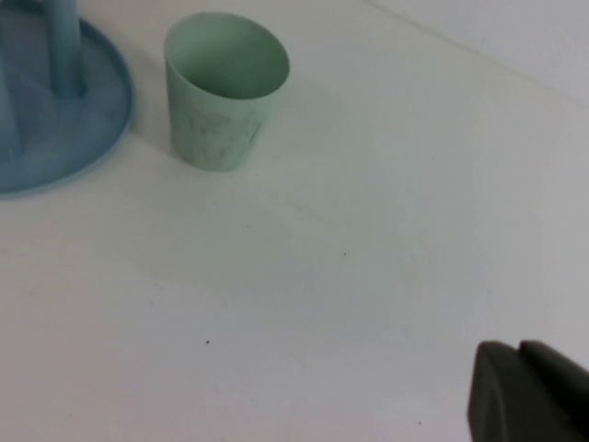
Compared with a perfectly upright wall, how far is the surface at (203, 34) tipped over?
12 deg
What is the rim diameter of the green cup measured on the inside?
74 mm
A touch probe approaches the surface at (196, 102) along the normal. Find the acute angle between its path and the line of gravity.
84 deg
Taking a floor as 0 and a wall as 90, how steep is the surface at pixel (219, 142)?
80 deg
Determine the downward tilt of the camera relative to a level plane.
53 deg
